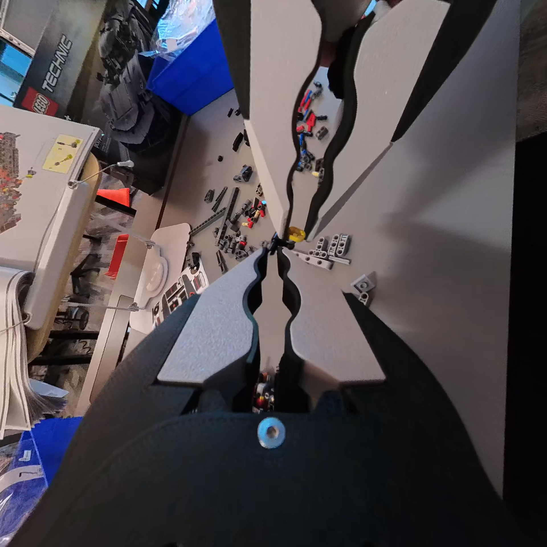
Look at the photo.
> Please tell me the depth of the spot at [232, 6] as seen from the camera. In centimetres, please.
Estimated at 7.7 centimeters.
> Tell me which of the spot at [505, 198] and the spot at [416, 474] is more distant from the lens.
The spot at [505, 198], by depth.
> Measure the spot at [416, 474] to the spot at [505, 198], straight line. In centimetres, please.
My estimate is 21.9 centimeters.
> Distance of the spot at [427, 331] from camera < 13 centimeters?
no
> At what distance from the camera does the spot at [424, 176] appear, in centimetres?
The depth is 21.2 centimeters.
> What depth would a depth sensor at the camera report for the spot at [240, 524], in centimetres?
That's 3.8 centimeters.
